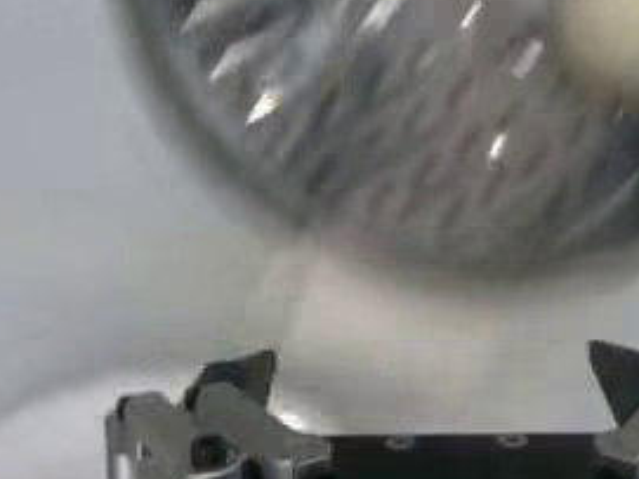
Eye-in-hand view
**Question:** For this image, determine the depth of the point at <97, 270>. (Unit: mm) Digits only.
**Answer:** 458

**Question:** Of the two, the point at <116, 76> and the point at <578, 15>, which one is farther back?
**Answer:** point at <116, 76>

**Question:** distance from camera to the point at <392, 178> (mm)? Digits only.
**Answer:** 337

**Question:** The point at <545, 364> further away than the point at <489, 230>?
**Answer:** yes

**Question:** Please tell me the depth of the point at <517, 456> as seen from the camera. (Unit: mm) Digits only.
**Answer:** 158

